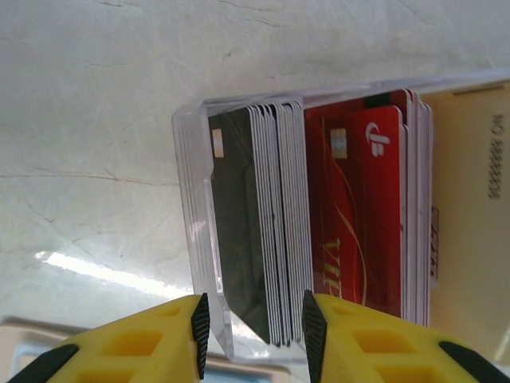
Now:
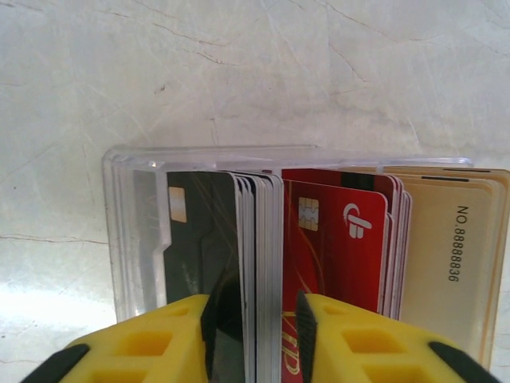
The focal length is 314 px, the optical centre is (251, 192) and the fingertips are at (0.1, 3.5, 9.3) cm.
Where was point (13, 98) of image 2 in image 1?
[123, 74]
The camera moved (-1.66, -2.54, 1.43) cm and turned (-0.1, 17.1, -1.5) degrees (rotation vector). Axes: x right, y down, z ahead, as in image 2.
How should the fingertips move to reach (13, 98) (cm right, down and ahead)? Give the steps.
Same point in image 1: (123, 74)
Lens distortion: small
Corrected for the turn = (123, 74) rotated by (0.1, -17.1, 1.5) degrees = (-2, 45)
Parallax in y = 45 - 98 = -53 px
Pixels from centre = 45 - 192 = -147 px
Depth = (focal length * move down - pixels from centre * move ahead) / parallax = (314 * (-2.54) - (-147) * 1.43) / (-53) = (-797.56 - (-210.21)) / (-53) = -587.35 / (-53) = 11.1 cm
Right of the camera = (x - centre x) * depth / focal length = (13 - 251) * 11.1 / 314 = -8.4 cm
Down from the camera = (y - centre y) * depth / focal length = (98 - 192) * 11.1 / 314 = -3.3 cm
Offset = (right, down, depth) - fingertips = (-8.4, -3.3, 11.1) - (0.1, 3.5, 9.3) = (-8.5, -6.8, 1.8) cm
Between the fingers? no
